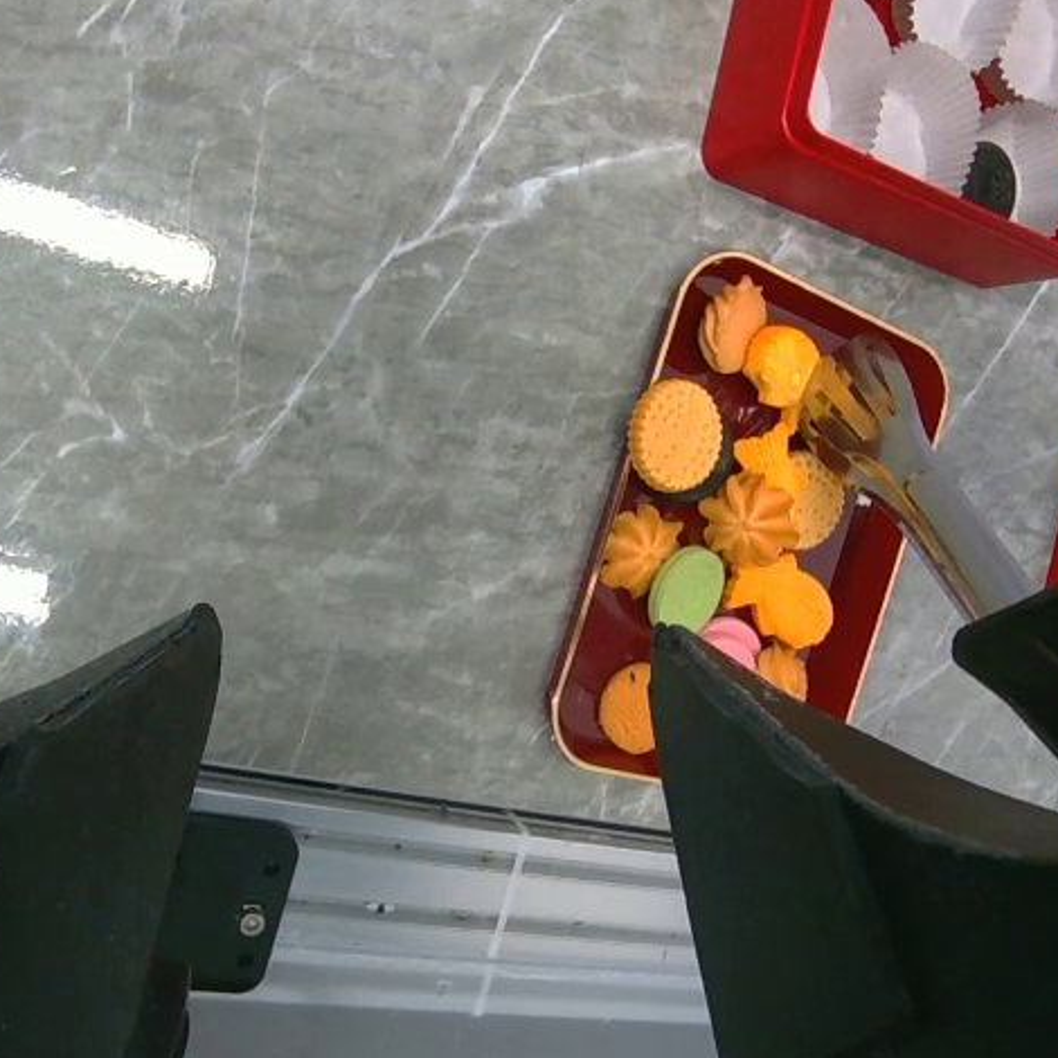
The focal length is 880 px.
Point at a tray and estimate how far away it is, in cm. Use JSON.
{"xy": [608, 633], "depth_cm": 40.7}
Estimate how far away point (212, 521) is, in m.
0.343
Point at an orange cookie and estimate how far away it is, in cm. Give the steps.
Position in the image: (629, 689)
Edge pixels: (623, 670), (628, 753)
Apparent size = sqrt((628 - 623)^2 + (753 - 670)^2) = 83 px
Actual size ≈ 4.0 cm
Distance from the camera = focal length * actual size / apparent size = 880 * 4.0 / 83 = 42.4 cm
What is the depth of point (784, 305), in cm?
41.5
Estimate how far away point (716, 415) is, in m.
0.386
